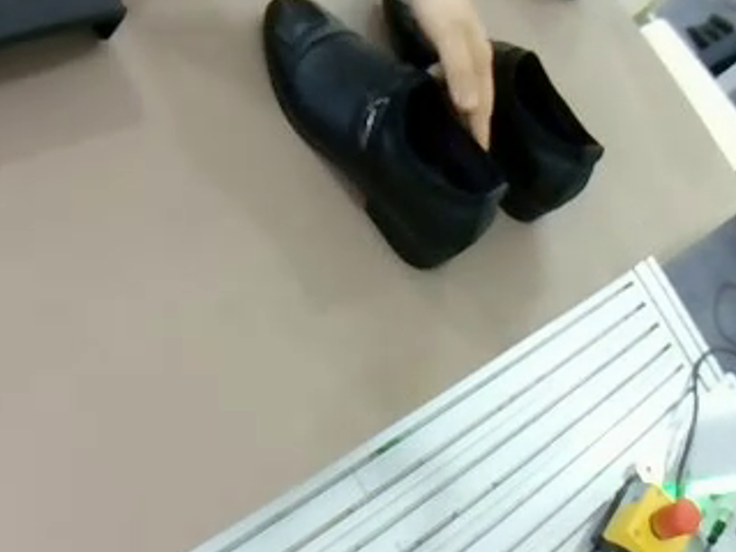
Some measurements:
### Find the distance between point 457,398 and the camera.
817 millimeters

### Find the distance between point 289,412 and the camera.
580 millimeters

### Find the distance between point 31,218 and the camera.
550 millimeters

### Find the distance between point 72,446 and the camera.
500 millimeters

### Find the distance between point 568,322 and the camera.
928 millimeters

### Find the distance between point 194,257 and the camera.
596 millimeters

